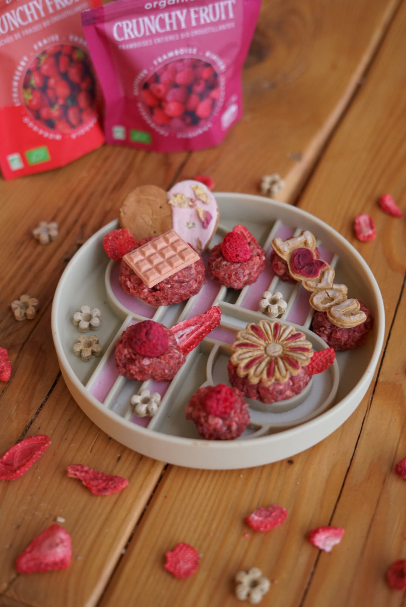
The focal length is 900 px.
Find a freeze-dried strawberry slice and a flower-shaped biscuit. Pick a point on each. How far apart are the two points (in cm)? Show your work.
Freeze-dried strawberry slice: at (96, 479), depth: about 51.4 cm
Flower-shaped biscuit: at (270, 352), depth: about 51.5 cm
Difference in the image plane: about 12.3 cm
Depth difference = 51.5 - 51.4 = 0.1 cm
Straight-line distance = sqrt(difference in the image plane^2 + depth difference^2) = sqrt(12.3^2 + 0.1^2) = 12.3 cm
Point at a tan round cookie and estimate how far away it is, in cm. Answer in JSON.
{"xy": [146, 212], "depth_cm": 58.7}
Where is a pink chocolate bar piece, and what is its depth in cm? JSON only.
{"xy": [160, 258], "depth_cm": 54.7}
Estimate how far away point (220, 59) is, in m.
0.625
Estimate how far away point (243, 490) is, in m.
0.514
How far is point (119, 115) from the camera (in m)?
0.654
